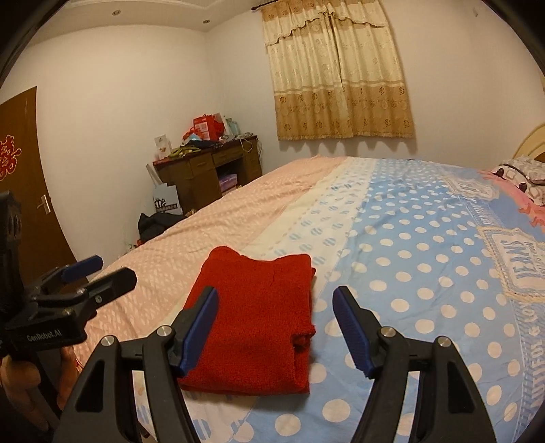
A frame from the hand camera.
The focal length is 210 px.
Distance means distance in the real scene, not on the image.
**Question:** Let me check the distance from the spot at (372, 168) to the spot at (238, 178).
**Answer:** 1.715 metres

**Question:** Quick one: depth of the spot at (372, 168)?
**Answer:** 0.961 metres

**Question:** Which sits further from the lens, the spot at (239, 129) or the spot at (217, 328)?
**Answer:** The spot at (239, 129)

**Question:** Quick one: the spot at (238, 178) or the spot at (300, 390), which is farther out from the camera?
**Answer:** The spot at (238, 178)

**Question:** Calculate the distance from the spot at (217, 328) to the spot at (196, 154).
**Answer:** 1.761 metres

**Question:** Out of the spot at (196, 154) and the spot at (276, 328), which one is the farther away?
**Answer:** The spot at (196, 154)

